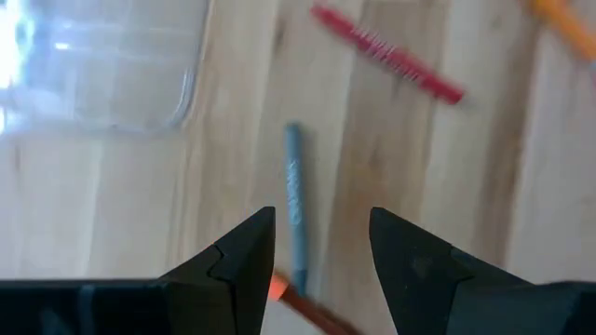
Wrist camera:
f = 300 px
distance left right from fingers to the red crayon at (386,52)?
3cm right or so.

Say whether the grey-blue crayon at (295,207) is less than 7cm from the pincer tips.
yes

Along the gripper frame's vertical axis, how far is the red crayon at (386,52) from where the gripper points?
The red crayon at (386,52) is 6cm up.

